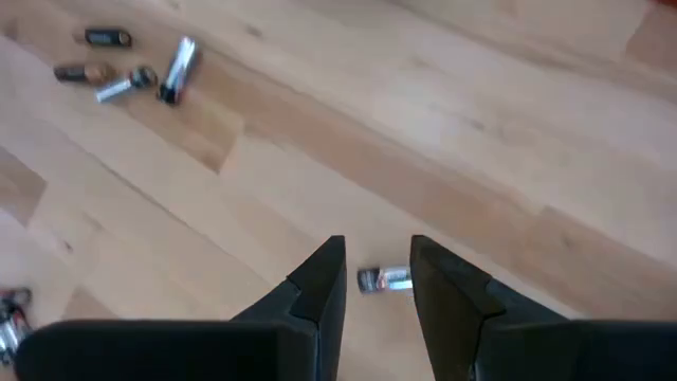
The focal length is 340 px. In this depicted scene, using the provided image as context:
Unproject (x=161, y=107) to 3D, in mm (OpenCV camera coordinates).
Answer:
(-140, -67, 265)

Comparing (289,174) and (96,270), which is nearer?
(289,174)

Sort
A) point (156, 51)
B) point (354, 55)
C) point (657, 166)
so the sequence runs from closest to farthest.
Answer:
point (657, 166) < point (354, 55) < point (156, 51)

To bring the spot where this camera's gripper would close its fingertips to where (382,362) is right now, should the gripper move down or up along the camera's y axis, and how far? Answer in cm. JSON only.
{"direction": "down", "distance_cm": 8.5}

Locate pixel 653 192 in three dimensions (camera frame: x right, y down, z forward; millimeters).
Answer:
(161, -1, 178)

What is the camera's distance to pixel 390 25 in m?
0.220

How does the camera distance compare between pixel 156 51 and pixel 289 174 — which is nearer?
pixel 289 174

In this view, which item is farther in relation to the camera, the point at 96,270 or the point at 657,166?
the point at 96,270

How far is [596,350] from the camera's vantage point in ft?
0.120

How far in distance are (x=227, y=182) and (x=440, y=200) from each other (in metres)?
0.146

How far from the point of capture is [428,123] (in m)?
0.211

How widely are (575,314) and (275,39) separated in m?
0.252

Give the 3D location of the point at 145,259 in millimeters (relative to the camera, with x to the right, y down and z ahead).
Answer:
(-151, 50, 263)

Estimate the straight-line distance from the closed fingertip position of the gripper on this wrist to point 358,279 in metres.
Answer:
0.104

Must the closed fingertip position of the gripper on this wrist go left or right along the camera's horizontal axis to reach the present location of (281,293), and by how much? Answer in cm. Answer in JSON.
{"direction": "left", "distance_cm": 2.3}

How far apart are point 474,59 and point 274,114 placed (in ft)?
0.435

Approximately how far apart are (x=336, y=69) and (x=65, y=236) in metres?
0.264

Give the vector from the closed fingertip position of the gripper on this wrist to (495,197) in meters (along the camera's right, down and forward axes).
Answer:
(0.078, -0.017, 0.089)

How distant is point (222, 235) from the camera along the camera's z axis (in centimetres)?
24.6

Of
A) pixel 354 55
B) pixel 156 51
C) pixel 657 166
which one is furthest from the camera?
pixel 156 51

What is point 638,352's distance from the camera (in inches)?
1.43

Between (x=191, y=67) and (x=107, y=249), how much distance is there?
15.9cm

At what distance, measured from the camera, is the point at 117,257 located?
270 mm

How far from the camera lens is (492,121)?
0.201 m

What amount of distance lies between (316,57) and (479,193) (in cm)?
13.7

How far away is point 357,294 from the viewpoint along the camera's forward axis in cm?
21.8

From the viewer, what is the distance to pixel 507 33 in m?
0.201
